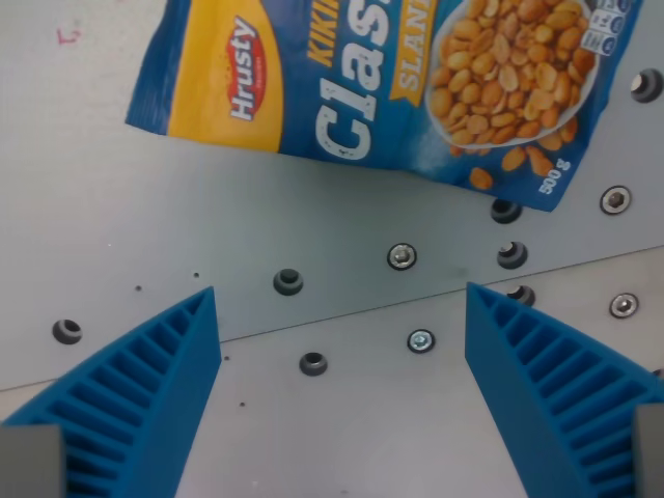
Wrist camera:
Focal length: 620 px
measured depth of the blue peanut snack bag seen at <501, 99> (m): 0.304
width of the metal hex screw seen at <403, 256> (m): 0.017
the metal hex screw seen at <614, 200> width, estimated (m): 0.016
